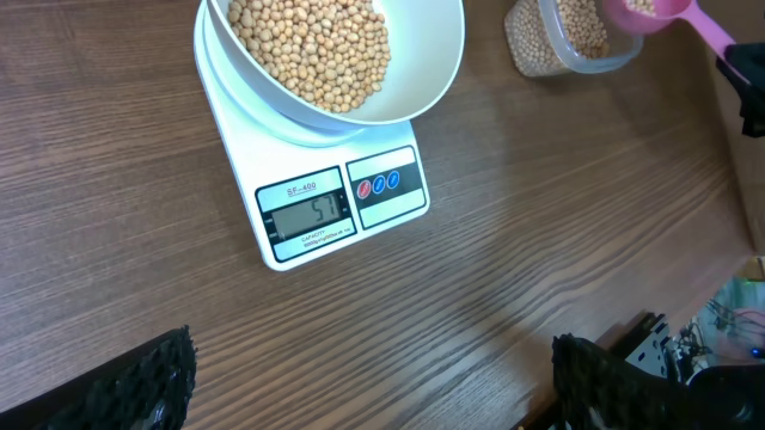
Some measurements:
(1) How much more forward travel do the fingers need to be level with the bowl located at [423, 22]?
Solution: 251 mm
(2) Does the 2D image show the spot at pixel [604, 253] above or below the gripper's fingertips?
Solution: above
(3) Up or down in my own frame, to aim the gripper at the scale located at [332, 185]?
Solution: down
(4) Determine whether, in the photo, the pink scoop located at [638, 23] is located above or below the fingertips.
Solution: above
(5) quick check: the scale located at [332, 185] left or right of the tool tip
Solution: left
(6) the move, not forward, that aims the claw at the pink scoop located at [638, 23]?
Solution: right by 231 mm, up by 76 mm
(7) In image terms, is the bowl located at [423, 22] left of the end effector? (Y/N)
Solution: N
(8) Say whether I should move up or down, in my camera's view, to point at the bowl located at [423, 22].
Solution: up
